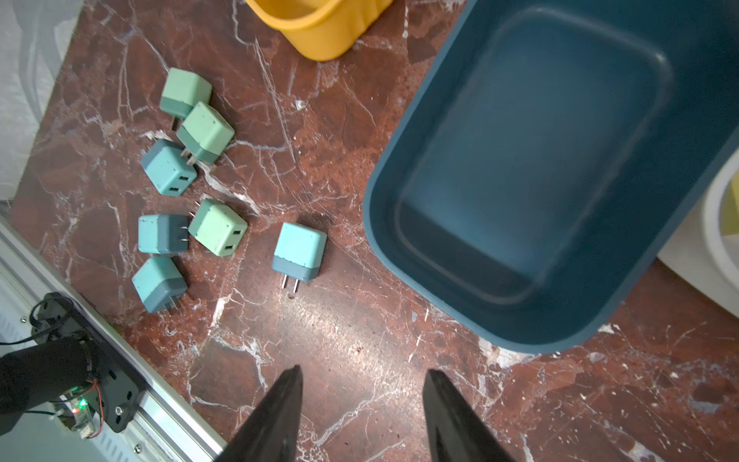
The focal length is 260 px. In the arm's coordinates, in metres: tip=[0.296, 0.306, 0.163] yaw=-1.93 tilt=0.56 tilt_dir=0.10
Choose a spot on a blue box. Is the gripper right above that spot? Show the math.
Blue box: at (532, 339)
Where the gripper would land: (406, 296)
Error right in the image ≈ 0.085 m
Error up in the image ≈ -0.010 m
Image right, in the arm's axes = (cos(yaw), sin(yaw)) = (cos(-1.93), sin(-1.93)) = (-0.352, -0.936)
Image up, in the arm's axes = (-sin(yaw), cos(yaw)) = (0.936, -0.352)
Move = error right * image right + error up * image up = 0.085 * (-0.352, -0.936) + (-0.010) * (0.936, -0.352) = (-0.039, -0.076) m
Target = tip + move = (0.296, 0.306) + (-0.039, -0.076) = (0.257, 0.230) m
Length of the move = sqrt((-0.039)^2 + (-0.076)^2) = 0.085 m
Lined up (within 0.02 m)? 0.085 >= 0.02, so no
